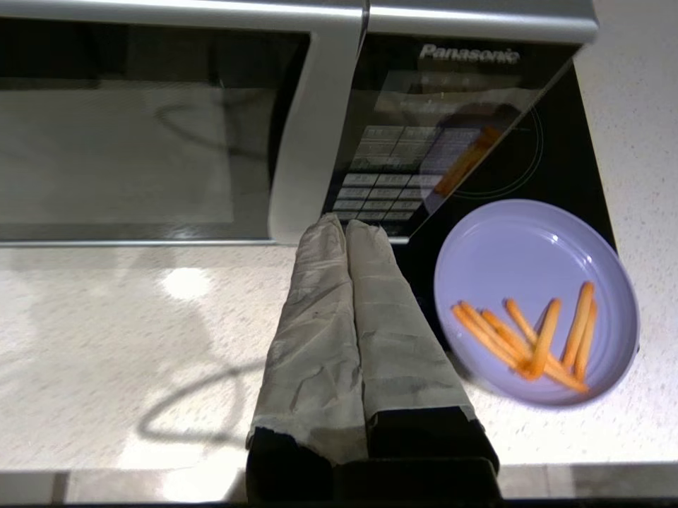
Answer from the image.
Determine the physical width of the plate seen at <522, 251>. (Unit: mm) 198 millimeters
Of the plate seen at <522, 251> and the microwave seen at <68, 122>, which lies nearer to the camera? the microwave
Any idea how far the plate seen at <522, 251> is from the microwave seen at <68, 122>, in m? 0.417 meters
